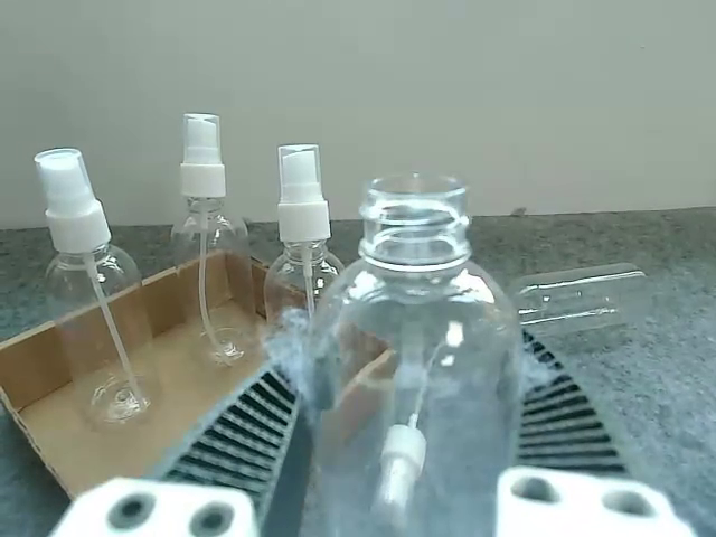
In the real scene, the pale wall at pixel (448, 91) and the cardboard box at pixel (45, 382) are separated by 36.0 cm, point to point.
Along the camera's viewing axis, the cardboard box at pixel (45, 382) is 28.3 cm out.
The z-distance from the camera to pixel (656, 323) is 35.9 cm.
